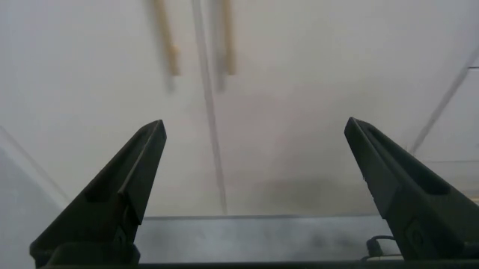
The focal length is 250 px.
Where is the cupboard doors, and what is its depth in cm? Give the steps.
Position in the image: (299, 111)
Endpoints: (215, 107), (435, 107)
Size in pixels = 435 - 215 = 220 px
Real size ≈ 39.6 cm
Distance from the camera = focal length × real size / size in pixels = 250 × 39.6 / 220 = 45.0 cm
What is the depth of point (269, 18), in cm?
32.4
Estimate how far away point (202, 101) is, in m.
0.420
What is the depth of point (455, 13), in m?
0.325
